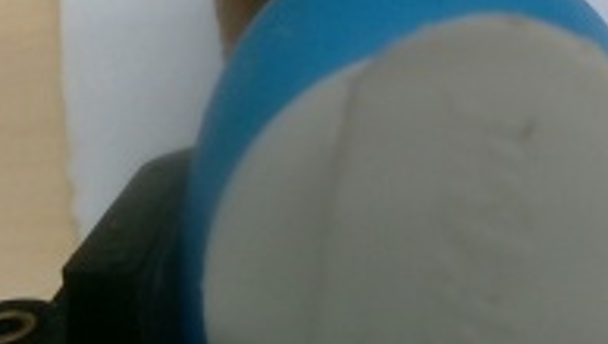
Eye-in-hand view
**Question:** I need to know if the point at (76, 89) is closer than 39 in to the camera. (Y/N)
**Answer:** Y.

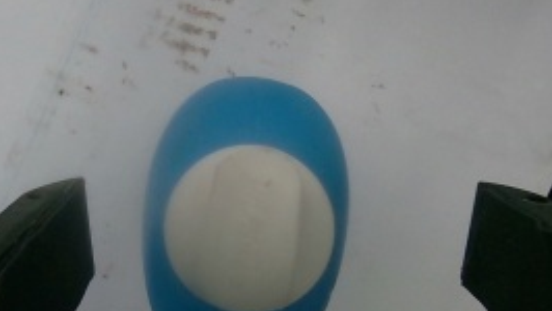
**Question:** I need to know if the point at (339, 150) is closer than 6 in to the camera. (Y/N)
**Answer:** N.

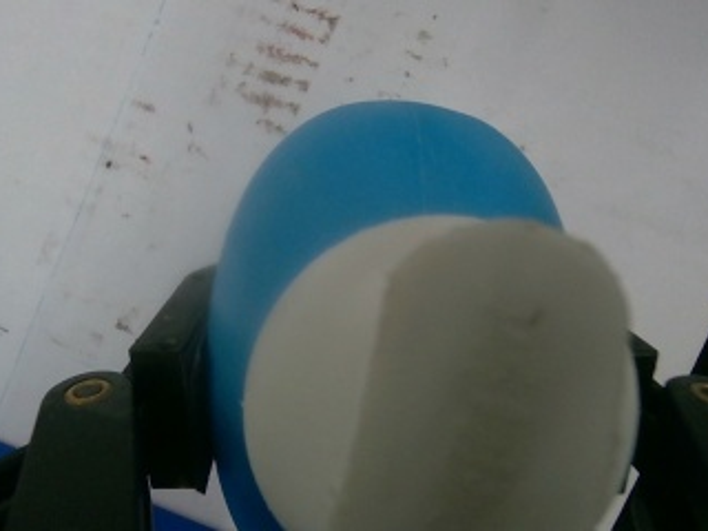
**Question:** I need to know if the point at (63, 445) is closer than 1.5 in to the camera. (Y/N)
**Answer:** N.

